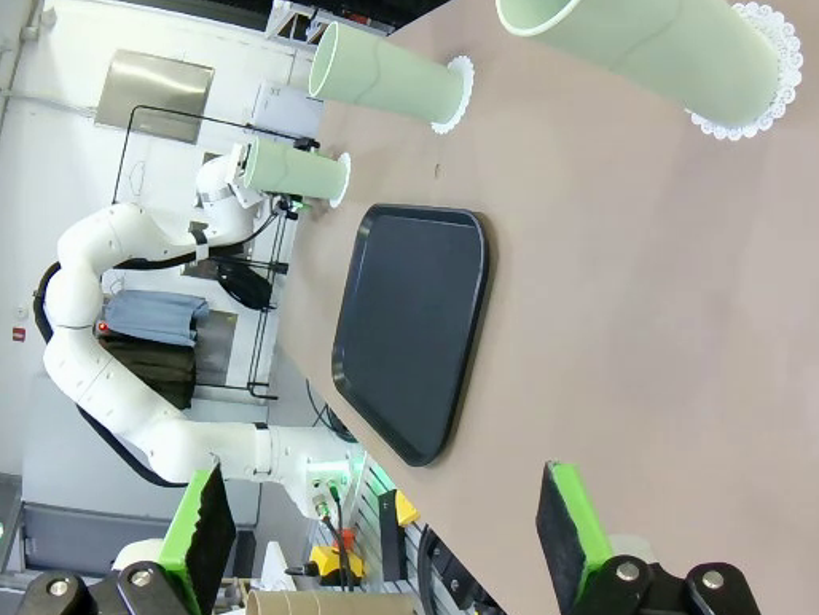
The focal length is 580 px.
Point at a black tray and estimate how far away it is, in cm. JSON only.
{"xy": [418, 273], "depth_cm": 64.9}
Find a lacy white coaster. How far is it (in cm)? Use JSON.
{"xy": [768, 21], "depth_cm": 25.9}
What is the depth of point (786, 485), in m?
0.234
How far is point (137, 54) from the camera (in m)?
3.754
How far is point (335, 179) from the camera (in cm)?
95.5
